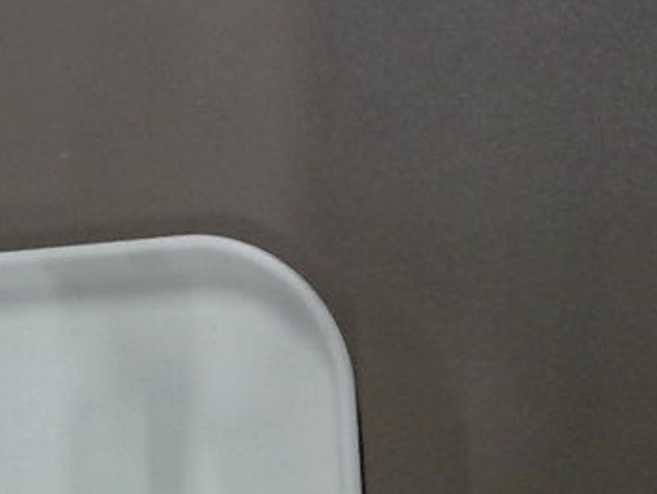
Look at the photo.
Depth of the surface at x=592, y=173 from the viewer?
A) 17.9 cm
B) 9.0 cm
A
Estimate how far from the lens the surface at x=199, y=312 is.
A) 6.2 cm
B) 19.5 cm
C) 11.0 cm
B
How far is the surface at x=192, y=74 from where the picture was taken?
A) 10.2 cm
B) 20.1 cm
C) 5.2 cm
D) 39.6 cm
B
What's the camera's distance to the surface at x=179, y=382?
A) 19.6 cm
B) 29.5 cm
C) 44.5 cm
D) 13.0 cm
A
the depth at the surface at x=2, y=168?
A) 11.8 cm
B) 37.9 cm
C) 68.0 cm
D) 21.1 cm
D
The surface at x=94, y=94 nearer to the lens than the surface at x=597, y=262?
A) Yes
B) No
B
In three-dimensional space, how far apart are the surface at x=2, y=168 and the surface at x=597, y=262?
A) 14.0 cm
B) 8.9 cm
A
